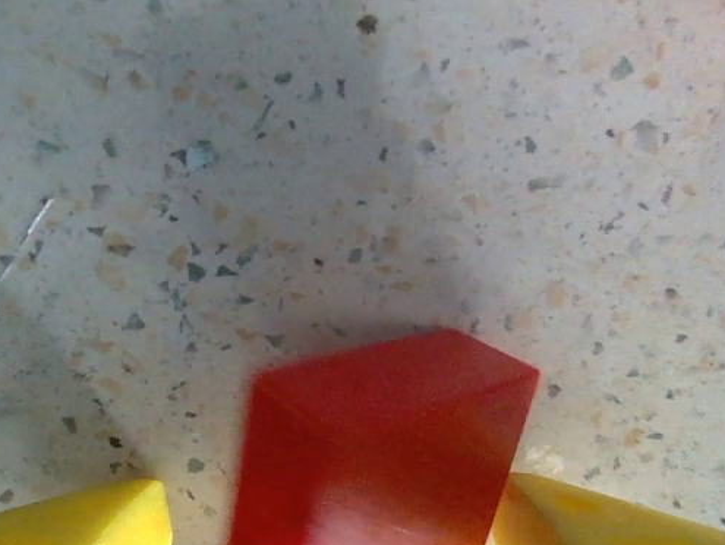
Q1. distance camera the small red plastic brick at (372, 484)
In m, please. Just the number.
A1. 0.065

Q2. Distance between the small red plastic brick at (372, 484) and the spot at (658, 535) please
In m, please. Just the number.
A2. 0.036

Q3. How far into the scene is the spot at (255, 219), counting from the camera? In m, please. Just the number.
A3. 0.078

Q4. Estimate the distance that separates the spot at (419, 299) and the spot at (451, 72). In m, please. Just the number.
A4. 0.032

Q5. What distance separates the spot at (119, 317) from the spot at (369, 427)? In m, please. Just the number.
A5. 0.041

